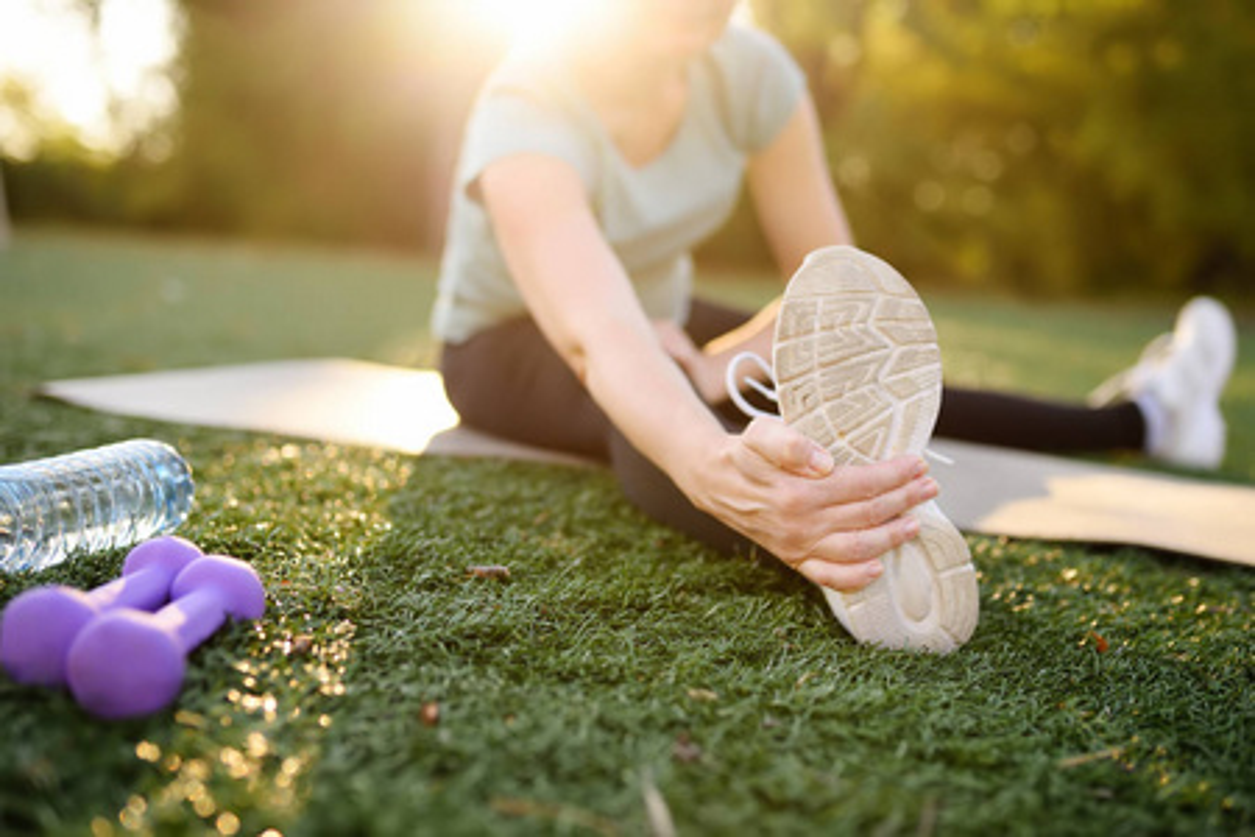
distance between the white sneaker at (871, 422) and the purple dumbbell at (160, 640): 19 inches
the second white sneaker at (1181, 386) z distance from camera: 66 inches
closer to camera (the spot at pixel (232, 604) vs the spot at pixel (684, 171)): The spot at pixel (232, 604)
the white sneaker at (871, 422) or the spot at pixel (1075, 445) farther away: The spot at pixel (1075, 445)
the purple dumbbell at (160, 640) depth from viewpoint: 34 inches
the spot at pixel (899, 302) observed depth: 39 inches
